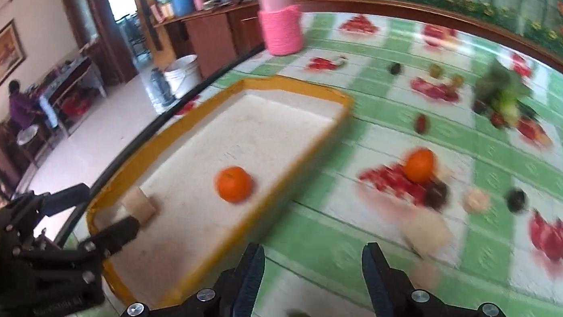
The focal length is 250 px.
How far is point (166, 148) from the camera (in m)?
0.276
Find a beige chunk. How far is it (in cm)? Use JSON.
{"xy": [134, 201], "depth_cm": 21.2}
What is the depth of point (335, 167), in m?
0.253
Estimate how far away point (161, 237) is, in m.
0.215
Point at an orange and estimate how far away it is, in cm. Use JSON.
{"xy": [233, 183], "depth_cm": 21.7}
